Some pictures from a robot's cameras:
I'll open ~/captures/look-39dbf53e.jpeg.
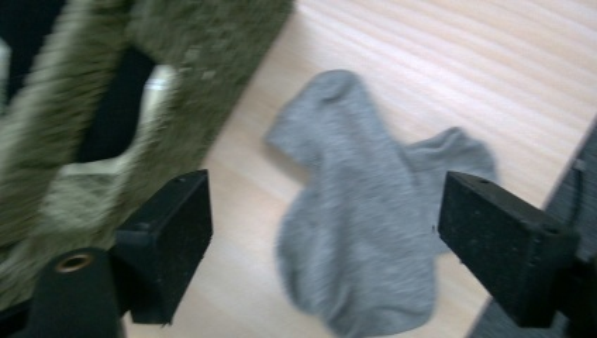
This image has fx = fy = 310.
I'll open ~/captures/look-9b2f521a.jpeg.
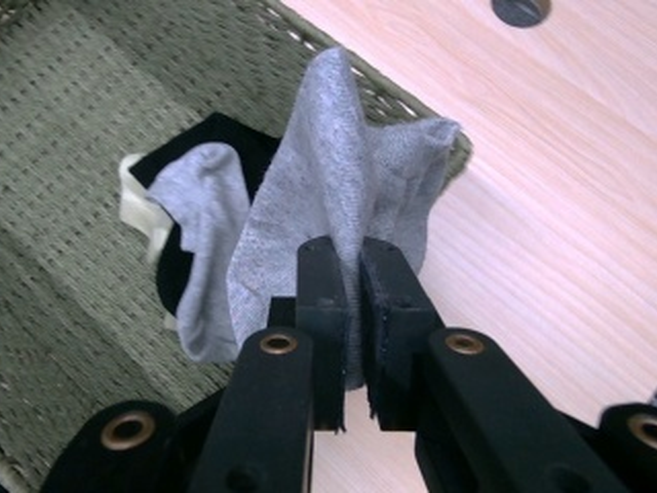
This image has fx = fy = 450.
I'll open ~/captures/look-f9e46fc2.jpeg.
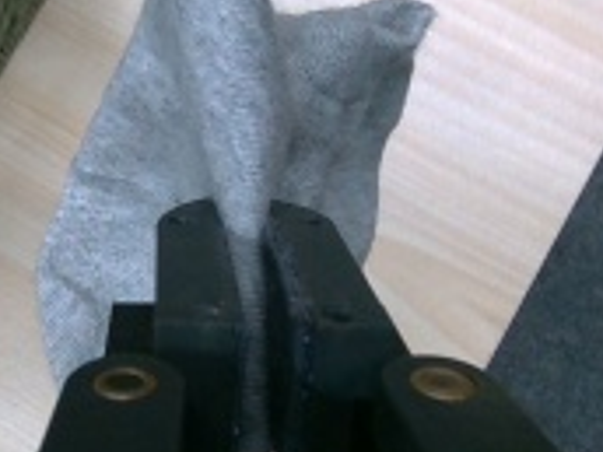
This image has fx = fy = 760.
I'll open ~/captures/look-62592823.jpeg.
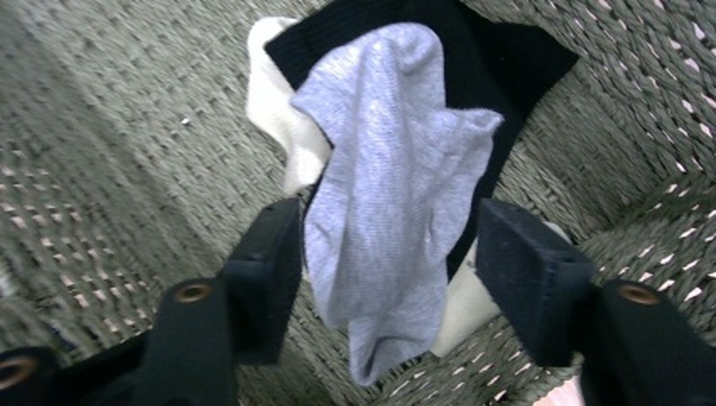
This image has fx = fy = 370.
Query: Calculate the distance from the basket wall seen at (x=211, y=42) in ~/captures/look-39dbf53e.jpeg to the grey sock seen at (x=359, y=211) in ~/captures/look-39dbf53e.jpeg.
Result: 0.125 m
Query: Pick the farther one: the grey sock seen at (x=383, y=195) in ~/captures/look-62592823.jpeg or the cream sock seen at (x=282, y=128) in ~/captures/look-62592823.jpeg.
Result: the cream sock
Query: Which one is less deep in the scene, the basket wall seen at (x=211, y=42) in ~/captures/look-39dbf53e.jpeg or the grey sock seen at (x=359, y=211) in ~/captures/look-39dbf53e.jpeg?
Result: the basket wall
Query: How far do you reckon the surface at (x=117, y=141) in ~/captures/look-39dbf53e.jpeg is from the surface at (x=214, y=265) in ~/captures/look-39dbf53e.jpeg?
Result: 0.098 m
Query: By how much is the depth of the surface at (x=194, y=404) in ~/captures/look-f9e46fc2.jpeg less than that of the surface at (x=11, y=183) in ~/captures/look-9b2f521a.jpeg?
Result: 0.260 m
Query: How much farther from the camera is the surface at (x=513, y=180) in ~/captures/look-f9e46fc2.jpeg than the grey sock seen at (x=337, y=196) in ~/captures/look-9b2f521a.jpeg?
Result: 0.154 m
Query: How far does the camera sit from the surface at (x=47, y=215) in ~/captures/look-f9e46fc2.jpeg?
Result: 0.251 m
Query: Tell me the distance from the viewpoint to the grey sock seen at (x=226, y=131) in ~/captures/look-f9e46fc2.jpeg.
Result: 0.112 m
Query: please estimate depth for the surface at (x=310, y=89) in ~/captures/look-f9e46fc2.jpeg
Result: 0.152 m
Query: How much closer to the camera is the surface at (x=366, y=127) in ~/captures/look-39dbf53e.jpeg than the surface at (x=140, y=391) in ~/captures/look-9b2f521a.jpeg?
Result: 0.111 m
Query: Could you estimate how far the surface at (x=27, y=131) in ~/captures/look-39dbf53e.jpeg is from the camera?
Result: 0.090 m
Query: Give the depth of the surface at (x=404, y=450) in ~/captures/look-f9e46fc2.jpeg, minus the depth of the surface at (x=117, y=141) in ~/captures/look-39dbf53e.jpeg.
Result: -0.116 m
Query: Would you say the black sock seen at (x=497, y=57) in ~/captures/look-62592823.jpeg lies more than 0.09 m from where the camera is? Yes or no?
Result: yes
